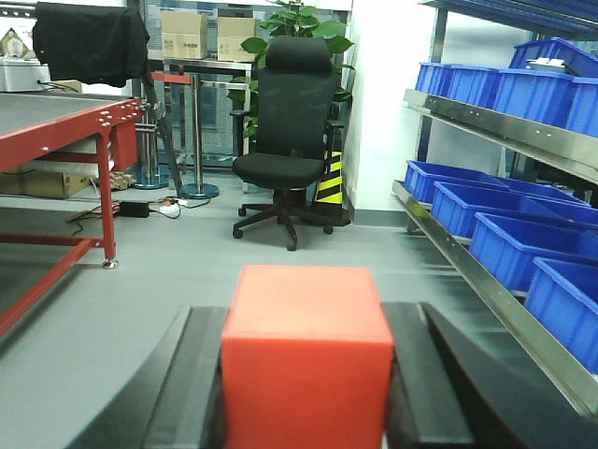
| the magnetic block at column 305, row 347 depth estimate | 0.08 meters |
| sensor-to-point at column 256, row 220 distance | 2.73 meters |
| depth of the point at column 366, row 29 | 2.80 meters |
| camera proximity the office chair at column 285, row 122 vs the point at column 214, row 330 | the point at column 214, row 330 |
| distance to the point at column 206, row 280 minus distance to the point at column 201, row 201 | -1.10 meters |
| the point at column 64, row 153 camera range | 2.09 meters |
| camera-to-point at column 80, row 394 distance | 1.45 meters |
